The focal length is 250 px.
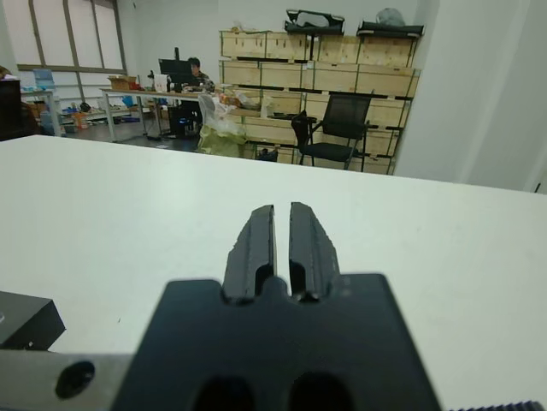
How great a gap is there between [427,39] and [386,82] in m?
0.414

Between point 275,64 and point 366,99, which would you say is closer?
point 366,99

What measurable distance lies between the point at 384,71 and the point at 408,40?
0.348 metres

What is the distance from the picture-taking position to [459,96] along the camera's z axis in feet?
6.639

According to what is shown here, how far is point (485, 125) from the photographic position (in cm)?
202.3

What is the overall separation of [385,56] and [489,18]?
786 mm

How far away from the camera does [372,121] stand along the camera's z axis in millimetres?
2411

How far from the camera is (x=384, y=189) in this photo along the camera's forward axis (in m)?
0.476

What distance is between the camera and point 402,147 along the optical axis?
2334 millimetres

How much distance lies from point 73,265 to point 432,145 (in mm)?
2595

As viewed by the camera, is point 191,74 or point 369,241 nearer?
point 369,241

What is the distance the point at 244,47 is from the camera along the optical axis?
254.2cm

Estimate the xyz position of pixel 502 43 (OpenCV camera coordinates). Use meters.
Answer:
(1.623, -1.300, 1.794)

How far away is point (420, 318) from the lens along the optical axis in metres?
0.210

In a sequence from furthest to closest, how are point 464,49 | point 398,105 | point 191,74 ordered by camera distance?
point 191,74 → point 398,105 → point 464,49

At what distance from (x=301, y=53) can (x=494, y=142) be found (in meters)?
1.859

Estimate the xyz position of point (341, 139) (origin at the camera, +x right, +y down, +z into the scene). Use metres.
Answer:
(0.568, -0.770, 2.444)

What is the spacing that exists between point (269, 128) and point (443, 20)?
1622mm

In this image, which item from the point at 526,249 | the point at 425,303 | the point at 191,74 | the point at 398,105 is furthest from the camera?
the point at 191,74

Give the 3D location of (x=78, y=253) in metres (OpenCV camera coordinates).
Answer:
(-0.210, 0.034, 0.259)

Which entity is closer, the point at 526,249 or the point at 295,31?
the point at 526,249

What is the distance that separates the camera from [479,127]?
205.3cm

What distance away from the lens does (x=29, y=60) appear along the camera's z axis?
338.4cm
